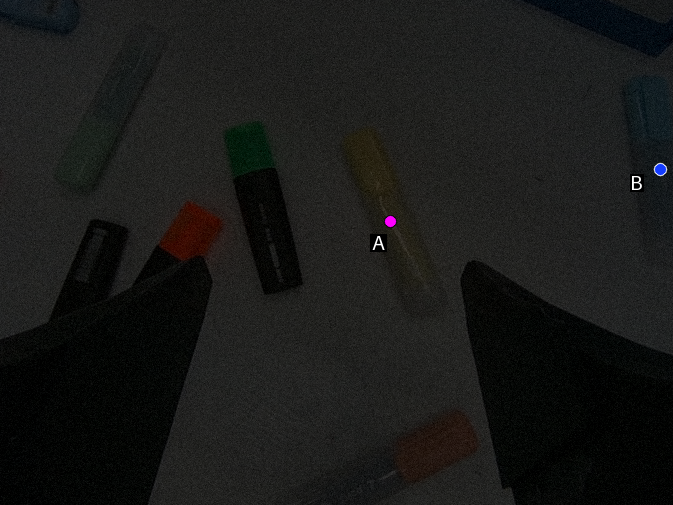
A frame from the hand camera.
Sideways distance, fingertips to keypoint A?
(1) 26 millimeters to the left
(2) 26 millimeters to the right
2
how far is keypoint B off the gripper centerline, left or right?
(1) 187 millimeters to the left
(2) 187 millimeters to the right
2
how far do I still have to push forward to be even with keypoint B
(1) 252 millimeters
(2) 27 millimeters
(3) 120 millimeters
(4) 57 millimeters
3
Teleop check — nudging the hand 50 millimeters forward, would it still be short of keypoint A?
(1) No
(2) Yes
2
